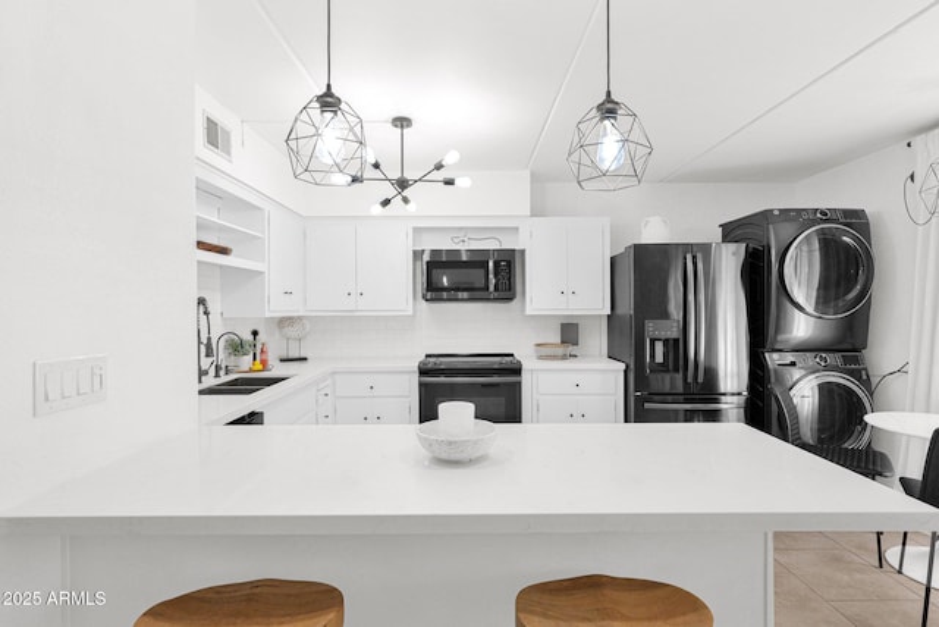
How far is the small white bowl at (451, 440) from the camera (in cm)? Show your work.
Opposite edges: (416, 434), (496, 434)
Real size ≈ 19.8 cm
Size in the image = 496 - 416 = 80 px
Focal length ≈ 530 px
Depth = focal length · real size / size in the image = 530 · 19.8 / 80 = 131.2 cm
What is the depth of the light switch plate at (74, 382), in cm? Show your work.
Opposite edges: (33, 386), (106, 386)
Real size ≈ 16.4 cm
Size in the image = 106 - 33 = 73 px
Depth = focal length · real size / size in the image = 530 · 16.4 / 73 = 119.1 cm
